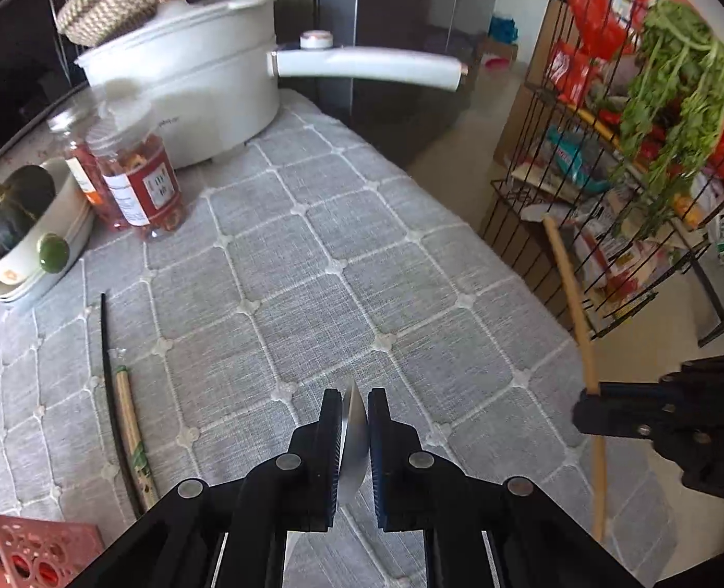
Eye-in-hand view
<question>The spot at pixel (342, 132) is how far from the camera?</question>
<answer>35.0 centimeters</answer>
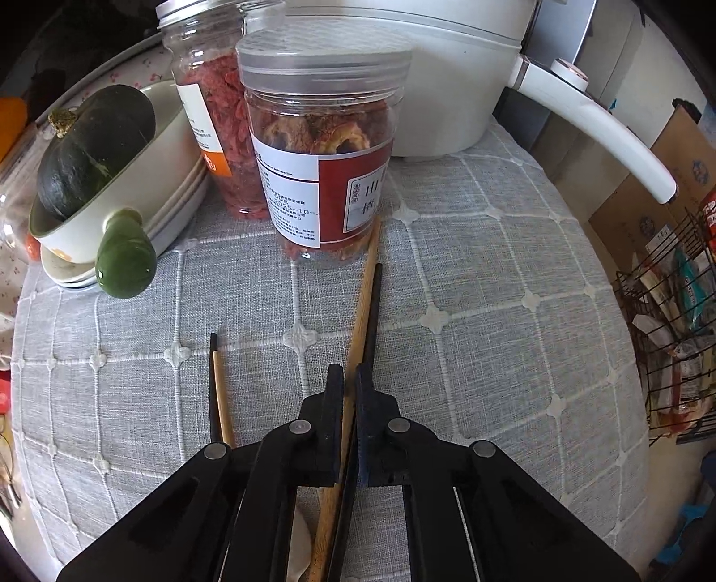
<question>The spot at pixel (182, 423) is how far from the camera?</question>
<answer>11.7 centimeters</answer>
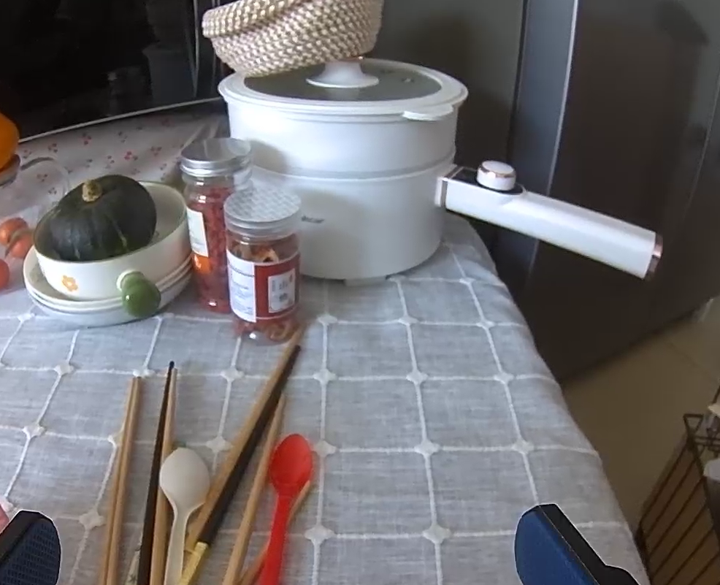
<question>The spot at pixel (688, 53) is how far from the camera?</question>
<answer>62.0 centimeters</answer>
